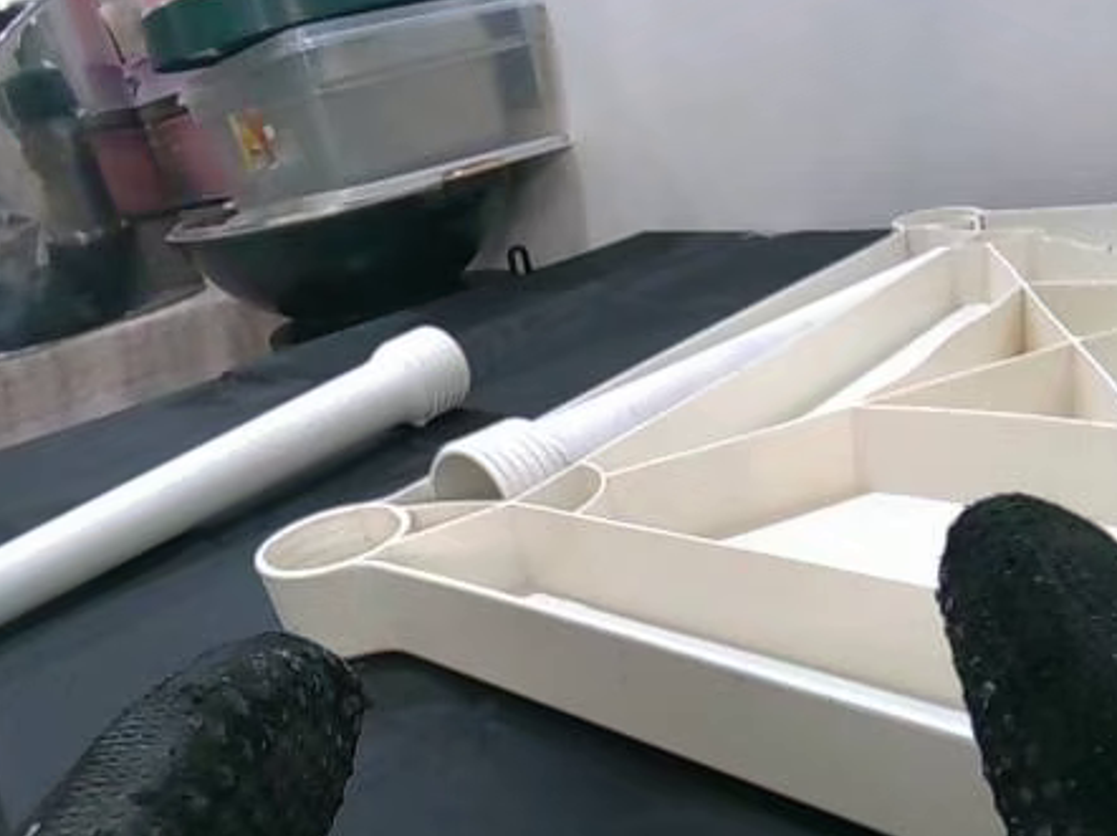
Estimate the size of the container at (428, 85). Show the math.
True size ~ 35.2 cm
Opposite edges: (205, 131), (549, 61)
Size in the image = sqrt((549 - 205)**2 + (131 - 61)**2) = 351 px
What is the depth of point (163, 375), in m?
1.173
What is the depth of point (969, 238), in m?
0.593
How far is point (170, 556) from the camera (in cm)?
47.3
